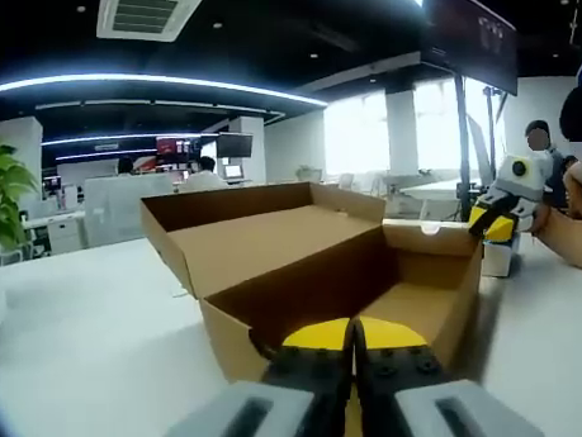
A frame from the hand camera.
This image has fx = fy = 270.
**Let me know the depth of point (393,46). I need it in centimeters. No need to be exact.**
Approx. 308 cm.

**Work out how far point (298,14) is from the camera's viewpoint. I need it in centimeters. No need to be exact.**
Approx. 233 cm.

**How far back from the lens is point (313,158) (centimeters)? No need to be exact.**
Approx. 556 cm.

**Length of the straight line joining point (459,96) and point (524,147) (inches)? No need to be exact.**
Approx. 146 in.

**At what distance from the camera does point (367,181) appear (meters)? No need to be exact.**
Approx. 4.37 m.

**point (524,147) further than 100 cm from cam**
Yes.

